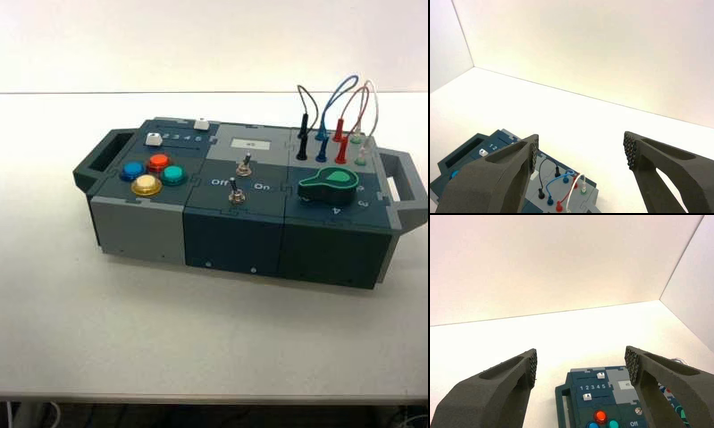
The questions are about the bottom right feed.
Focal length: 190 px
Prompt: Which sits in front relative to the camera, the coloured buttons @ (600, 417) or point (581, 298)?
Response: the coloured buttons @ (600, 417)

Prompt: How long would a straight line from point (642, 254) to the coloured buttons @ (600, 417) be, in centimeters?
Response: 63.3 cm

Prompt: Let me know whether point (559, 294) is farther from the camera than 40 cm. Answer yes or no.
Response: yes

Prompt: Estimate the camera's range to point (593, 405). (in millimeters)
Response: 465 mm

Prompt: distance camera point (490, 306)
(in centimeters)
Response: 70.7 cm

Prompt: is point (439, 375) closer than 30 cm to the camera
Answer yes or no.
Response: no

